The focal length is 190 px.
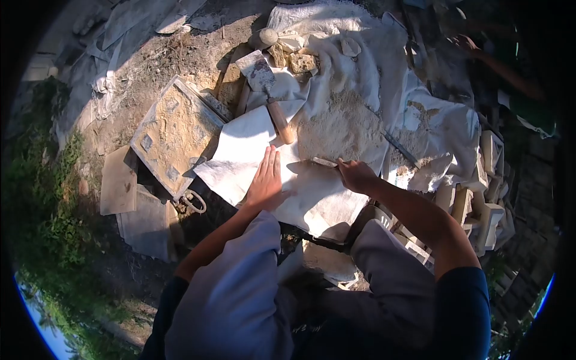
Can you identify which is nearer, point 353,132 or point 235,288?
point 235,288

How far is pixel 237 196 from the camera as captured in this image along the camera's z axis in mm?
470

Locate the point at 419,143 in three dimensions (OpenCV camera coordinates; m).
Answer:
(0.488, -0.152, 0.520)

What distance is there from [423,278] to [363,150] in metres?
0.408

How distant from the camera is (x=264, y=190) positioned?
0.465 metres

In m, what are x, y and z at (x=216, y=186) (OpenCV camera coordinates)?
(-0.170, 0.000, 0.442)

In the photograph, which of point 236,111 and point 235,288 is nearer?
point 235,288

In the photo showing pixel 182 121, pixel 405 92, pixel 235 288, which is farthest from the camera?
pixel 405 92

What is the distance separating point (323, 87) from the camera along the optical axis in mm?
471

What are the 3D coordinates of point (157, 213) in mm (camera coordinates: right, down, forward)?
(-407, 87, 489)

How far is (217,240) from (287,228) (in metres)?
0.251

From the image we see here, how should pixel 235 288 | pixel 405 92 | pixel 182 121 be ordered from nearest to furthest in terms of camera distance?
pixel 235 288 → pixel 182 121 → pixel 405 92

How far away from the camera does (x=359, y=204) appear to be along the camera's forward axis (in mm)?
552

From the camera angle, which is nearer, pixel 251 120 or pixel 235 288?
pixel 235 288

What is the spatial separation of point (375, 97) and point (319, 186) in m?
0.342

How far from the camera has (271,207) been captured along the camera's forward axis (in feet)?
1.553

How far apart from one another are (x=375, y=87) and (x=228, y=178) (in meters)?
0.520

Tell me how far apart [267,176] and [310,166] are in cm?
13.8

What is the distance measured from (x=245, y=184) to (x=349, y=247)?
401mm

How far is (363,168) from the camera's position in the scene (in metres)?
0.431

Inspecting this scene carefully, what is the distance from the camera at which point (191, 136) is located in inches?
15.09

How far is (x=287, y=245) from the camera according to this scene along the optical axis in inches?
22.79

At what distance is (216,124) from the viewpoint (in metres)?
0.379
